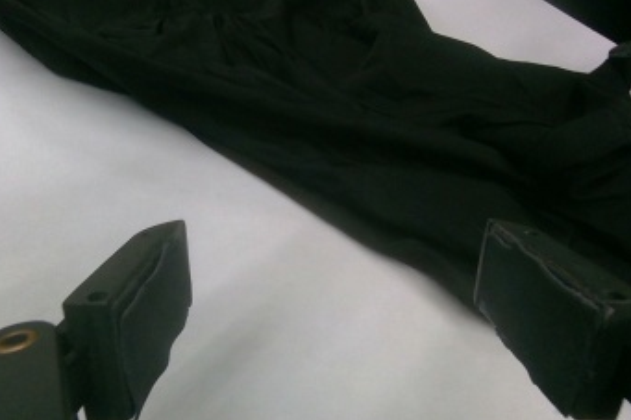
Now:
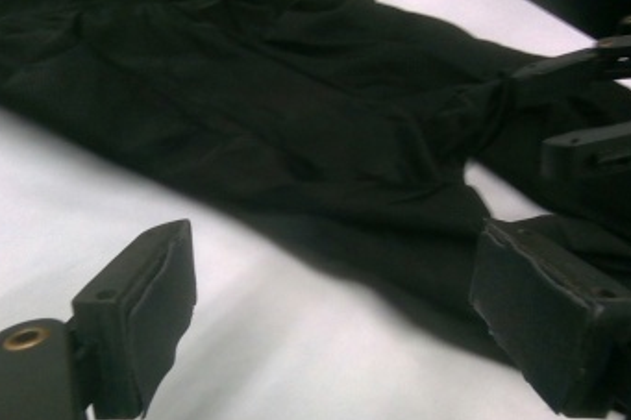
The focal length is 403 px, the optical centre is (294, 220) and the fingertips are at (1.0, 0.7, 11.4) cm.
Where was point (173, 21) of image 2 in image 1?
[236, 32]
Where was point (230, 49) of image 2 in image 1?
[279, 62]
